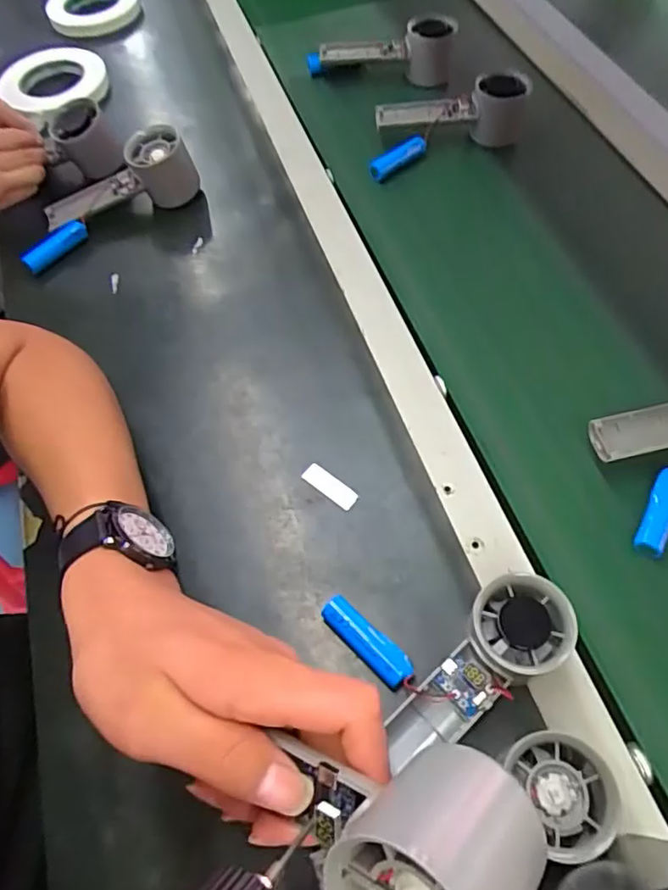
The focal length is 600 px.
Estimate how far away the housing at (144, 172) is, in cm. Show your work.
Opposite edges: (21, 259), (199, 175)
True size: about 19.6 cm
Size in pixels = sqrt((199 - 21)^2 + (259 - 175)^2) = 197 px
Distance from the camera = focal length * true size / size in pixels = 600 * 19.6 / 197 = 59.7 cm
